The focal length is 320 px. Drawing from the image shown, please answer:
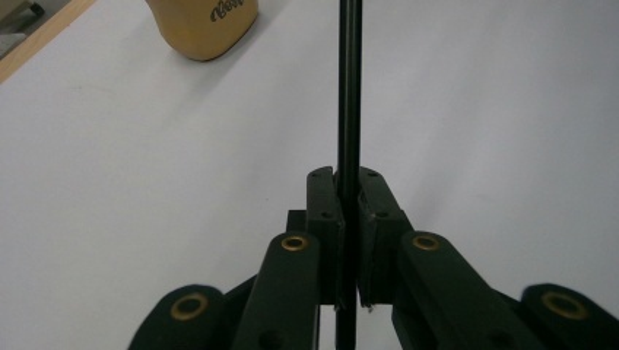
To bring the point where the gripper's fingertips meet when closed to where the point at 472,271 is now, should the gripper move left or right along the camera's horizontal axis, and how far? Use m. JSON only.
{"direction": "right", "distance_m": 0.023}

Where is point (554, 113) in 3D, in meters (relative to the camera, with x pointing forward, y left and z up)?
(0.178, -0.138, 0.035)

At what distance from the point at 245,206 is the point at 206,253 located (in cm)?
3.6

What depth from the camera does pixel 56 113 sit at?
0.28 meters

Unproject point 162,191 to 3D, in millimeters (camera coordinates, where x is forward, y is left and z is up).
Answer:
(214, 100, -12)

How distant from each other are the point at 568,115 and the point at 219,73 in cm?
23.5

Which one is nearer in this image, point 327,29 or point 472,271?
point 472,271

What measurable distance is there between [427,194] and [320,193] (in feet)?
0.34

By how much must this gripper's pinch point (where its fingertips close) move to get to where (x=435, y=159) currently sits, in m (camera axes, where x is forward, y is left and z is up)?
(0.068, -0.063, 0.016)

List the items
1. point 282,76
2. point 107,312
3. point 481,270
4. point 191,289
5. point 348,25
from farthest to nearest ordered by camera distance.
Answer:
1. point 282,76
2. point 107,312
3. point 481,270
4. point 348,25
5. point 191,289

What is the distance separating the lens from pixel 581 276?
142 mm

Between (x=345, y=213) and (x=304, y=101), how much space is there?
0.14m

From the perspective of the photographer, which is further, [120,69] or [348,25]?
[120,69]

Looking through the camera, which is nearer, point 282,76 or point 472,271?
point 472,271

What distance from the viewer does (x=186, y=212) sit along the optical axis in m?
0.20

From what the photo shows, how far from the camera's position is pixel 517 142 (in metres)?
0.17

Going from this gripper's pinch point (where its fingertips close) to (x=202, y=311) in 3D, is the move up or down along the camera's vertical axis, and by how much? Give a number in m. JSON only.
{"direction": "down", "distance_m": 0.017}

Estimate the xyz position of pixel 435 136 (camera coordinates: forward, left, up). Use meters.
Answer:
(0.188, -0.075, 0.023)

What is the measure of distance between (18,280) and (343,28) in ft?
0.85

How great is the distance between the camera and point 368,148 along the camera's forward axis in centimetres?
19.4

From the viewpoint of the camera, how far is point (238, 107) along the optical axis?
0.23 meters

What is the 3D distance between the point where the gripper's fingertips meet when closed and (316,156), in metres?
0.09

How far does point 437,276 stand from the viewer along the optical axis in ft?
0.20

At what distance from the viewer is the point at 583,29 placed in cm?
19.7

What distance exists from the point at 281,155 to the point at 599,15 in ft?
0.72

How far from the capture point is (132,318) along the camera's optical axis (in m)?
0.18

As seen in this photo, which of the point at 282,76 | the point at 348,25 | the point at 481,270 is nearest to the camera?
the point at 348,25
